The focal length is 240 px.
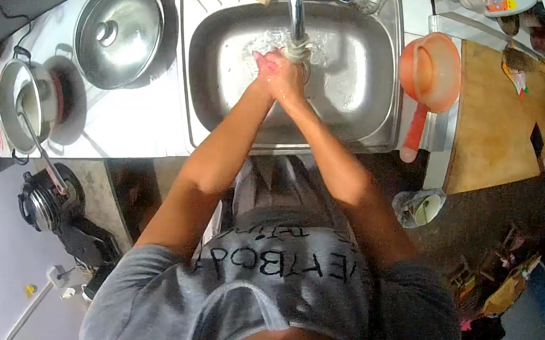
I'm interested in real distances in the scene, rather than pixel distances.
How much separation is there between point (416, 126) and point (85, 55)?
77.4cm

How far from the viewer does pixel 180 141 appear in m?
0.558

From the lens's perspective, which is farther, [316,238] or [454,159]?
[454,159]

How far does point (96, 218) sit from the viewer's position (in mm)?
974

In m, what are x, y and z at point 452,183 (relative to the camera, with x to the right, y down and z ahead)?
(0.546, 0.057, 0.592)

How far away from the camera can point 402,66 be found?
452 mm

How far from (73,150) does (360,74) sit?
899 millimetres

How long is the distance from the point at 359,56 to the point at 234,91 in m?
0.368

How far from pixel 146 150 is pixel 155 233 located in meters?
0.381

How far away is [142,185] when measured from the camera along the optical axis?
1362mm

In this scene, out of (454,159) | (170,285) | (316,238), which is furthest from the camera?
(454,159)

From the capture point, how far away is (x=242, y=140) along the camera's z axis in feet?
1.329

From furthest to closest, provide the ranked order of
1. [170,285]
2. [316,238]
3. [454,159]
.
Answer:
[454,159]
[316,238]
[170,285]

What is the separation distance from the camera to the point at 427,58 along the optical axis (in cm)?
47.8

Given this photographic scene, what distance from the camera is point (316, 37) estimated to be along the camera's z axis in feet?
1.950

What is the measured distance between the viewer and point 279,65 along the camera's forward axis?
16.02 inches

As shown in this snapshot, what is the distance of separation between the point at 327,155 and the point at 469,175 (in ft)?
1.802

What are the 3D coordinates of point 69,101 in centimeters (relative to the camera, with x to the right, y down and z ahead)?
(-58.6, -18.5, 50.4)

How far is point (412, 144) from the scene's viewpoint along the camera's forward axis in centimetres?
44.9

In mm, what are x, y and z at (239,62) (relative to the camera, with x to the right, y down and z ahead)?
(-89, -299, 627)

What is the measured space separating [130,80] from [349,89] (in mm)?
569
